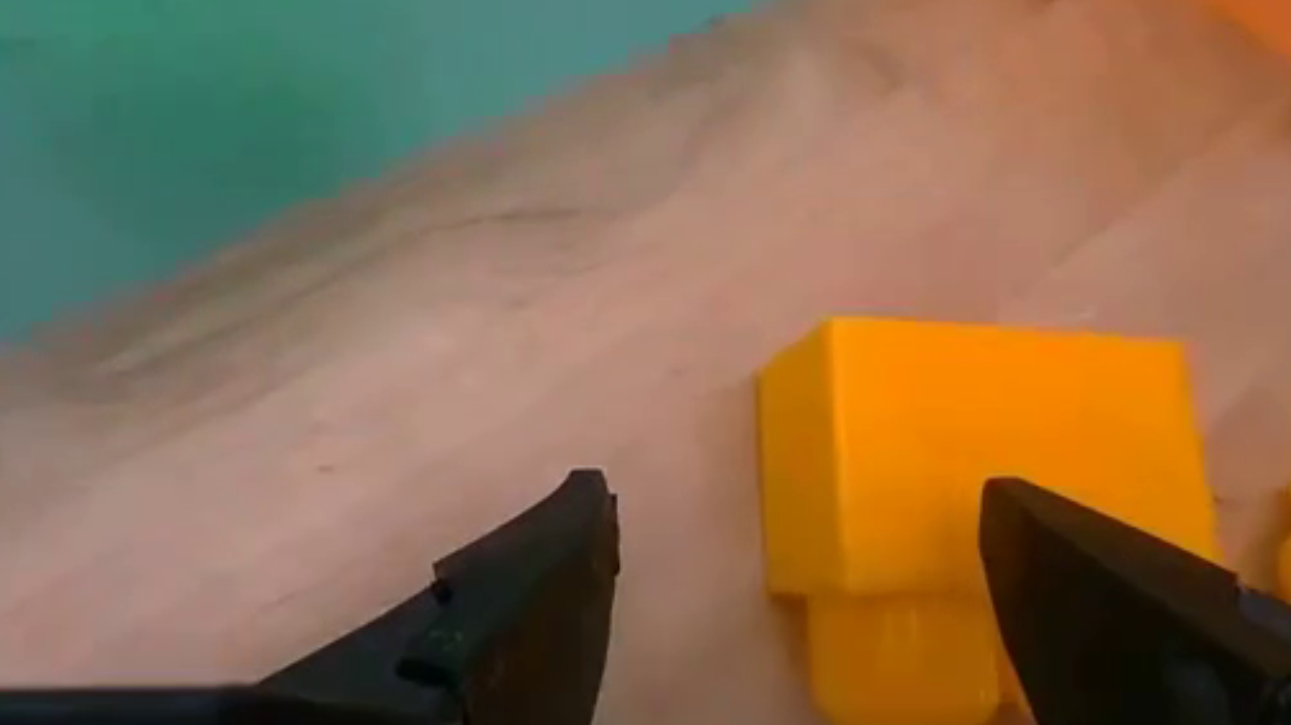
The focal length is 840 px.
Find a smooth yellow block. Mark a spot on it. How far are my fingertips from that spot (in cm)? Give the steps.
Where the fingertips would meet: at (793, 526), depth ≈ 11.0 cm
Smooth yellow block: at (911, 407), depth ≈ 11.5 cm
Ahead = object depth - fingertip depth = 11.5 - 11.0 = 0.5 cm
Right of the fingertips ≈ 1.7 cm
Down from the fingertips ≈ -1.5 cm
Straight-line distance = √(ahead² + right² + down²) = √(0.5² + 1.7² + (-1.5)²) = 2.3 cm
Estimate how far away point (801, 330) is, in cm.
15.1
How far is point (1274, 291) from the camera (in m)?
0.19
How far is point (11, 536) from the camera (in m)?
0.11
